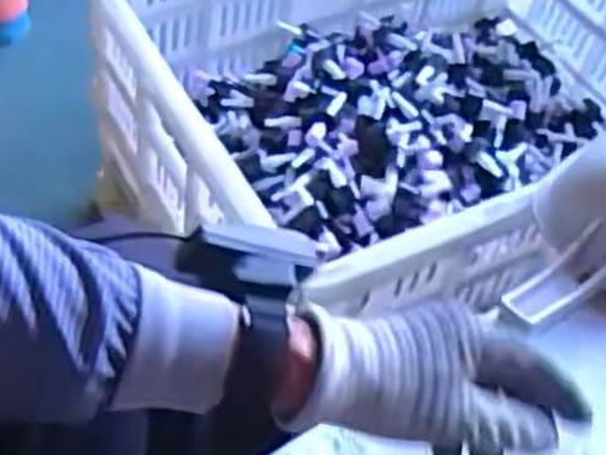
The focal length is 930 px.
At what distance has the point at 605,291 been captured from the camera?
694 millimetres

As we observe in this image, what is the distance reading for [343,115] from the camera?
1.078 meters

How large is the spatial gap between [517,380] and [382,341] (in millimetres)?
78

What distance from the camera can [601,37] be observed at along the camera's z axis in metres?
1.294

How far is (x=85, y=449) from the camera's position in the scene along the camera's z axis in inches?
22.40

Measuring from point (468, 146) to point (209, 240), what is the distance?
23.74 inches

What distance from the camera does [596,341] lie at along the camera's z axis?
68.2 cm

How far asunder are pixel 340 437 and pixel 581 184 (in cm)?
27.4

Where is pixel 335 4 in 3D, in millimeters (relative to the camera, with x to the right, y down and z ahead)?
(43, -297, 1220)

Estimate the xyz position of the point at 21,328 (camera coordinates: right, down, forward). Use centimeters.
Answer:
(-12.7, 4.5, 41.3)

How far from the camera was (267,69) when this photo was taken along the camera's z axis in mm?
1172

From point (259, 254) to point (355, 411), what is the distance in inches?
3.57

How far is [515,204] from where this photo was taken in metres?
0.753

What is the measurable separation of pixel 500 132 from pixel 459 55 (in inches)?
4.66

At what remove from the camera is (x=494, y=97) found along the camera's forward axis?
3.892 ft

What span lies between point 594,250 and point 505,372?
0.738ft

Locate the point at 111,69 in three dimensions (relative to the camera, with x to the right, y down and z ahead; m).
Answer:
(-0.206, -0.170, 0.975)

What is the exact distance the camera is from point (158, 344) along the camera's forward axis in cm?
45.1
